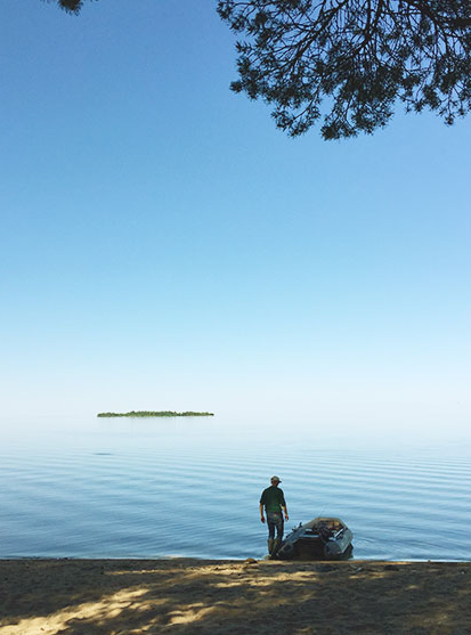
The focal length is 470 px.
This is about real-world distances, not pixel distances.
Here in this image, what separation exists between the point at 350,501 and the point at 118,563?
1902 cm

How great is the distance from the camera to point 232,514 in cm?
2441

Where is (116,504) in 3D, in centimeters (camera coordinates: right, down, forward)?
(-688, 1084, 2738)

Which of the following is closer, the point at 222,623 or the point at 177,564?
the point at 222,623

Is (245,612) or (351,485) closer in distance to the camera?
(245,612)

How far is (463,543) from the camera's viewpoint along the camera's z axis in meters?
19.7

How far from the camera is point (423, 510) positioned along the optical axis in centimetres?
2568

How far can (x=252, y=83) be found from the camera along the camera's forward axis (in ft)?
32.3

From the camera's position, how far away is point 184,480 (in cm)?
3638

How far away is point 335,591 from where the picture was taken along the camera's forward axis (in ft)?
26.7

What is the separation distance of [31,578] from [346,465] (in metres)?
38.5

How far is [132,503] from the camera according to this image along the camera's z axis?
90.5 feet

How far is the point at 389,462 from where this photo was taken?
47.6m

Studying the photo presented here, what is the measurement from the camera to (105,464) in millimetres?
48246

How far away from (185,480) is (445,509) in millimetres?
18586

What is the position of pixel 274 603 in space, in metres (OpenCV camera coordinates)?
(0.60, 4.46, 7.39)

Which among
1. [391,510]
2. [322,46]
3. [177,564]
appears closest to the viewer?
[322,46]

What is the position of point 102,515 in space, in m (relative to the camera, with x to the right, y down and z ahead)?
(-6.91, 10.26, 24.41)

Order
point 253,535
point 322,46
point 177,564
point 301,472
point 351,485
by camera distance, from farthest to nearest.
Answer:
point 301,472, point 351,485, point 253,535, point 177,564, point 322,46

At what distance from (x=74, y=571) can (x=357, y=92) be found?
486 inches

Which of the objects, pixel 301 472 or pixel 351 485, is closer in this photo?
pixel 351 485

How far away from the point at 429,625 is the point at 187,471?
3768 cm

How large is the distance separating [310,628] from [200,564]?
789cm
